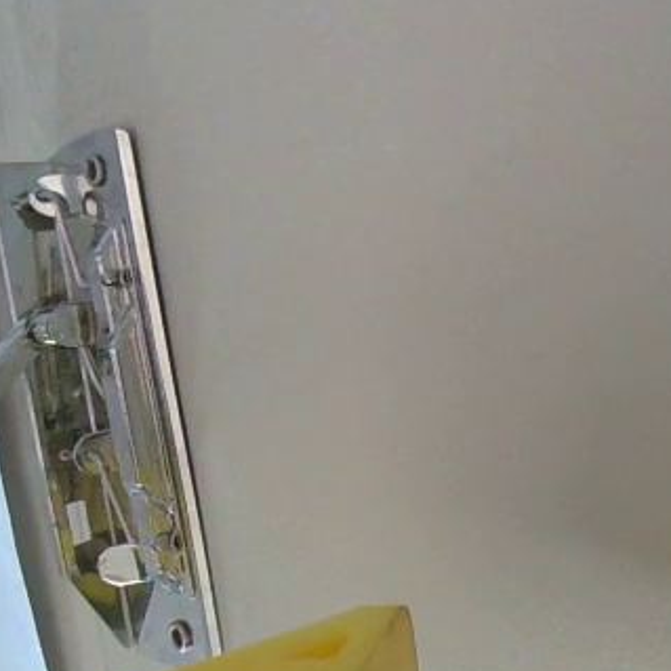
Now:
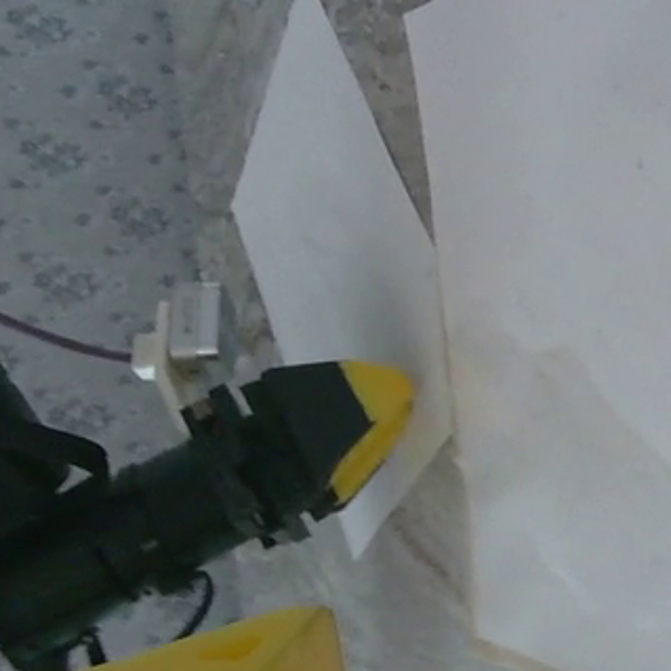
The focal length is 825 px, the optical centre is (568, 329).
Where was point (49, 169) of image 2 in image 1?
out of view
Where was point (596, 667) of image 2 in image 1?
out of view
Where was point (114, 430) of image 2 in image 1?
out of view
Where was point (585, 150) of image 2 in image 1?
out of view
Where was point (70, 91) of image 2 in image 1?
out of view
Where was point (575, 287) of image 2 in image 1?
out of view
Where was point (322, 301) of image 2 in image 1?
out of view
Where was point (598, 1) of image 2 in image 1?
out of view
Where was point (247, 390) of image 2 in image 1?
out of view
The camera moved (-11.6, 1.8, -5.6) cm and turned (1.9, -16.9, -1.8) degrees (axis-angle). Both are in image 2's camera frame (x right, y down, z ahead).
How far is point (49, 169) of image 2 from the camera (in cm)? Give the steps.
Same point in image 1: out of view, so can't triangulate
Depth ≈ 70.8 cm
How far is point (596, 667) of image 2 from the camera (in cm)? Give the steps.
Same point in image 1: out of view, so can't triangulate
Depth ≈ 33.1 cm
